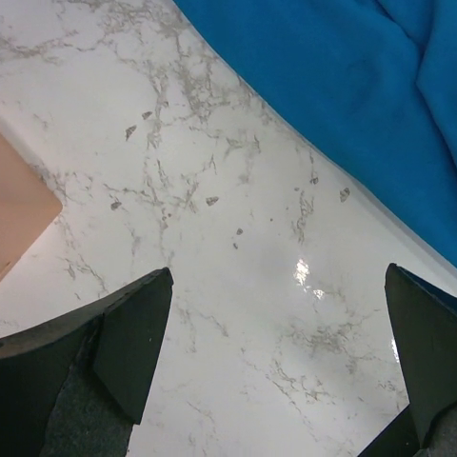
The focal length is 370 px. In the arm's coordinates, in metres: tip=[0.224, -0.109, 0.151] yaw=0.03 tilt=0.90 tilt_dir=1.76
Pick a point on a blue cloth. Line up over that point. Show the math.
Blue cloth: pixel (441, 100)
Where the gripper would land: (316, 254)
Offset right in the image ≈ 0.089 m
Offset up in the image ≈ 0.108 m
Image right, in the arm's axes = (cos(yaw), sin(yaw)) = (cos(0.03), sin(0.03)) = (1.000, 0.030)
Image up, in the arm's axes = (-sin(yaw), cos(yaw)) = (-0.030, 1.000)
Move = offset right × image right + offset up × image up = 0.089 × (1.000, 0.030) + 0.108 × (-0.030, 1.000) = (0.086, 0.111) m
Target = tip + move = (0.224, -0.109) + (0.086, 0.111) = (0.310, 0.002) m
Length of the move = √(0.086² + 0.111²) = 0.140 m
Lined up before the move (within 0.02 m)? 0.140 ≥ 0.02, so no
